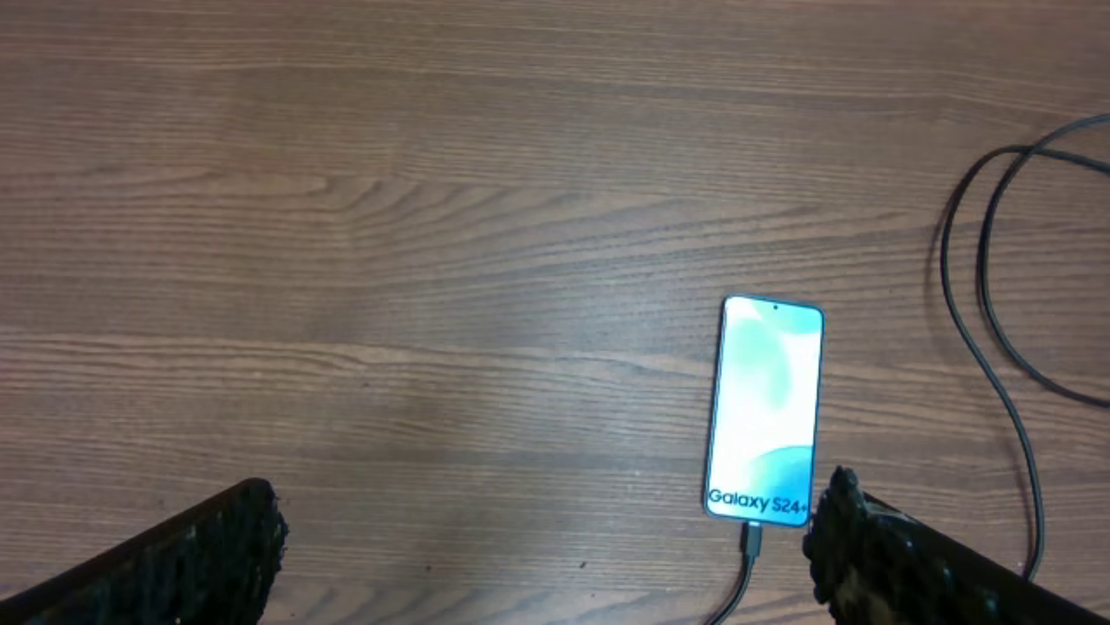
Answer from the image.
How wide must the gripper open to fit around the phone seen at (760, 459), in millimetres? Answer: 75 millimetres
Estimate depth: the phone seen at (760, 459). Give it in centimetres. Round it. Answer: 40 centimetres
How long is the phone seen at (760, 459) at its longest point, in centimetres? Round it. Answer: 15 centimetres
